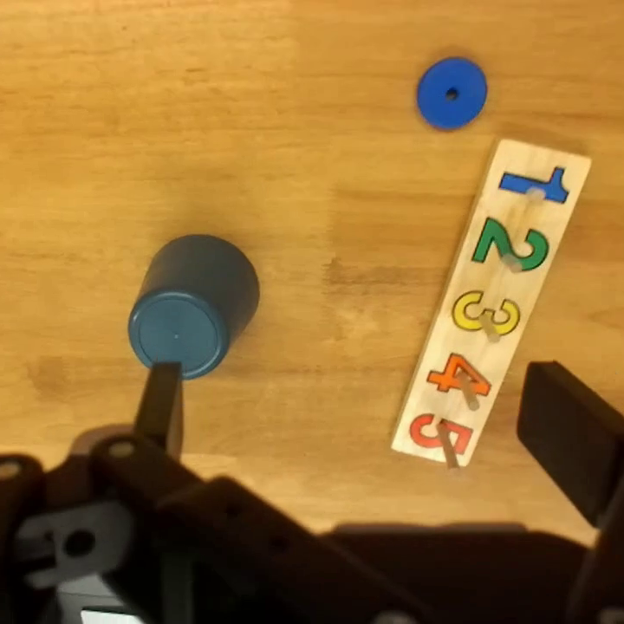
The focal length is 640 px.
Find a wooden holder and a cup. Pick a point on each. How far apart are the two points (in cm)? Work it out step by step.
Wooden holder: pixel (491, 303), depth ≈ 40.1 cm
Cup: pixel (195, 306), depth ≈ 34.0 cm
Offset across the image ≈ 18.2 cm
Depth offset = 40.1 − 34.0 = 6.1 cm
Straight-line distance = √(offset across the image² + depth offset²) = √(18.2² + 6.1²) = 19.2 cm
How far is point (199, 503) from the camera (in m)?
0.091
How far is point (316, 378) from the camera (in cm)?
43.9
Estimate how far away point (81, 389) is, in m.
0.465
